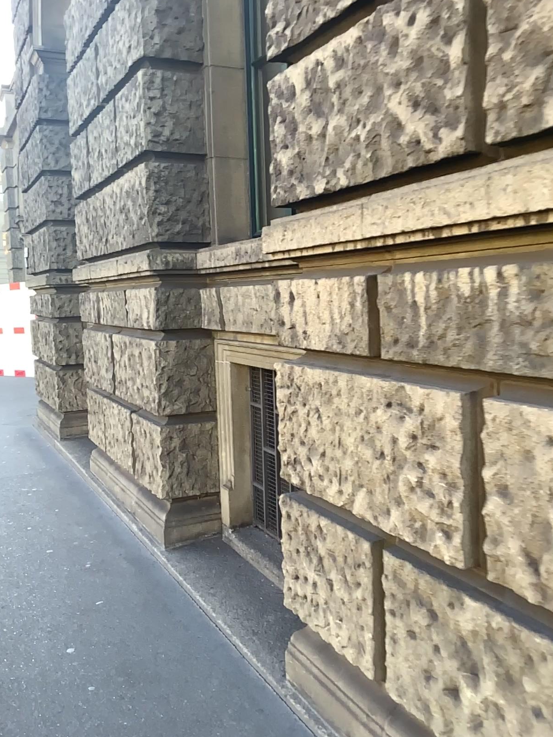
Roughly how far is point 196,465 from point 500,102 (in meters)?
3.31

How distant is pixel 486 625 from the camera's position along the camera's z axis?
5.79 ft

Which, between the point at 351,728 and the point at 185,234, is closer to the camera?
the point at 351,728

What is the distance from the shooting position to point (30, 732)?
268 cm

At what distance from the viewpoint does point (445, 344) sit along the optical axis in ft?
6.07

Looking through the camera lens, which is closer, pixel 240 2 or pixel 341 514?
pixel 341 514

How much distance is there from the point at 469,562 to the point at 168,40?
3575mm

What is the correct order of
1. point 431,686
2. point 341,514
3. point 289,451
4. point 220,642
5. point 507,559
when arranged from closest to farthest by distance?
1. point 507,559
2. point 431,686
3. point 341,514
4. point 289,451
5. point 220,642

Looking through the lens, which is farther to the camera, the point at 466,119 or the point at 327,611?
the point at 327,611

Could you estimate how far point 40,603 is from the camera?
3757 millimetres

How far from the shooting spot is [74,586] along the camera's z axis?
395 cm

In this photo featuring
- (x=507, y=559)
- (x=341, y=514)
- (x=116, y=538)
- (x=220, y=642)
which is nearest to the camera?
(x=507, y=559)

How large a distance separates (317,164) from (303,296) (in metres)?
0.44

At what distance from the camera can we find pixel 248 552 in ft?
13.4

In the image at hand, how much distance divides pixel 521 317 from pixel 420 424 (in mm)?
458

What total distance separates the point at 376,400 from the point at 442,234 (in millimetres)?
536

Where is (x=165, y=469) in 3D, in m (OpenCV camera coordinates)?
(-0.68, 0.62, 4.50)

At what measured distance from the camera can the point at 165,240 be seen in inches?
168

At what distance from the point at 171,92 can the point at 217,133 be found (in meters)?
0.34

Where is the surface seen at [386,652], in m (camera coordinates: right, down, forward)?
(0.33, 0.85, 2.21)

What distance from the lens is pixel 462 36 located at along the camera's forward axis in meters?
1.72

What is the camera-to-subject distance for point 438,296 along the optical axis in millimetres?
1862

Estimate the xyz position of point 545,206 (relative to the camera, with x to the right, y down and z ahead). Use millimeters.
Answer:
(536, -323, 1453)
